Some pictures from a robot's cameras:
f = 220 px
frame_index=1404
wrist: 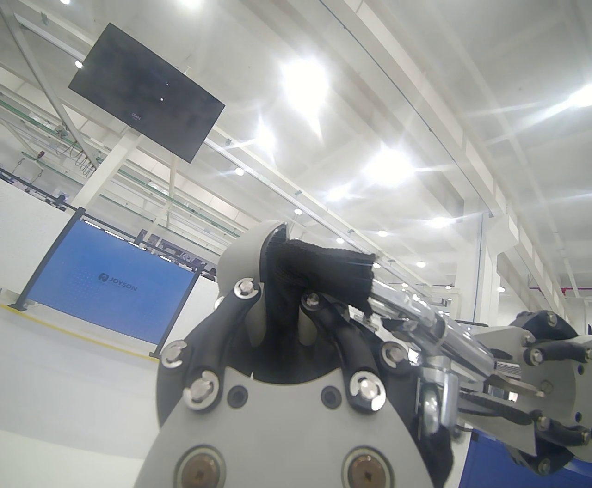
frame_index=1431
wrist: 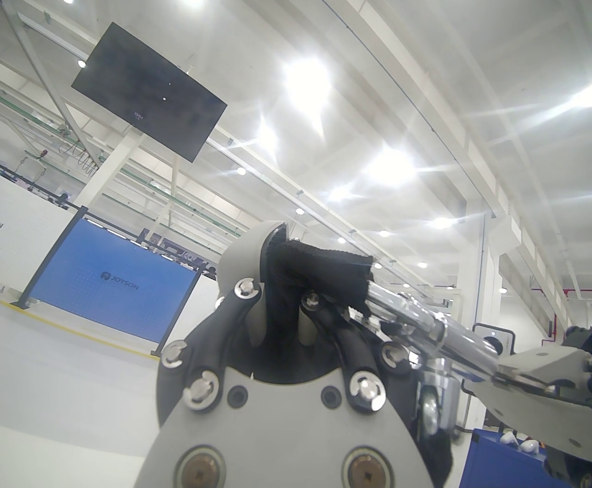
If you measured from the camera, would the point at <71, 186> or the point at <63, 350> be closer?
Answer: The point at <63, 350>.
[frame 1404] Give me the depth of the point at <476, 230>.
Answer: 6.57 m.
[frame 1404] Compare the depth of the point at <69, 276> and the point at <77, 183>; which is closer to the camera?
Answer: The point at <69, 276>.
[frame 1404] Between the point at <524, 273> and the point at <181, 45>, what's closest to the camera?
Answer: The point at <181, 45>.
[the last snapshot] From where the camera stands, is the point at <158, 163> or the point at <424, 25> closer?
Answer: The point at <424, 25>.
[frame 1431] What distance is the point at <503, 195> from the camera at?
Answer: 6.31 m.
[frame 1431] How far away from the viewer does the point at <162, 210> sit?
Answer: 8.03 m.
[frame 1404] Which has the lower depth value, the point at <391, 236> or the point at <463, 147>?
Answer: The point at <463, 147>.
